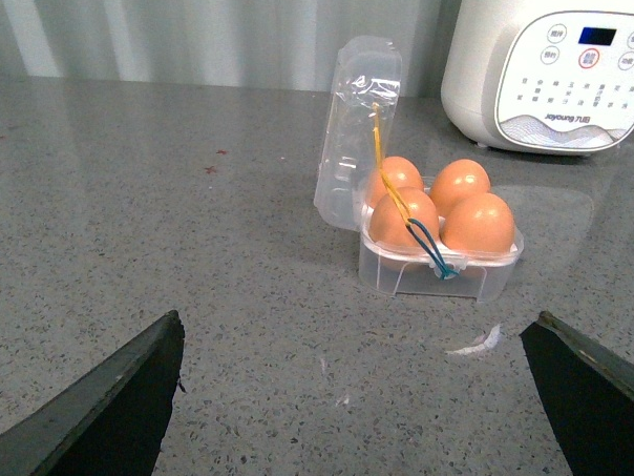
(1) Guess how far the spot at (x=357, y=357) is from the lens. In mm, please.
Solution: 219
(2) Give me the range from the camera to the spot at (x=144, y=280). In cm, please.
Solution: 26.3
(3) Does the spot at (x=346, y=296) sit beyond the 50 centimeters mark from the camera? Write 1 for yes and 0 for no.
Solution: 0
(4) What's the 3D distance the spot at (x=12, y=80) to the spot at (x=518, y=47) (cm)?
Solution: 73.7
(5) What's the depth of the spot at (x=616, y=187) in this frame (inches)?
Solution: 16.9
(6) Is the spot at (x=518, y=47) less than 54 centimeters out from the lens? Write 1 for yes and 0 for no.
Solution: 1
